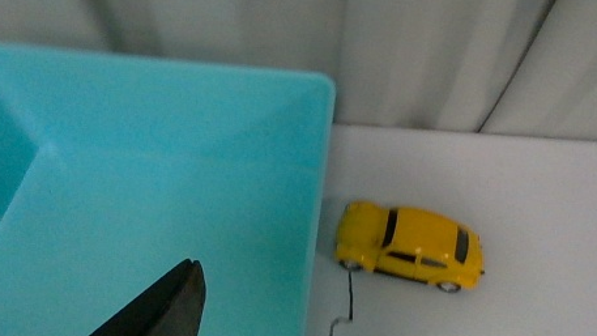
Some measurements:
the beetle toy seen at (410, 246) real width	5.1 cm
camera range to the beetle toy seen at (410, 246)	34.4 cm
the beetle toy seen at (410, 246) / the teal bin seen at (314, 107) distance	11.3 cm
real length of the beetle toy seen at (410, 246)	10.4 cm
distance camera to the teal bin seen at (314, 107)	35.5 cm
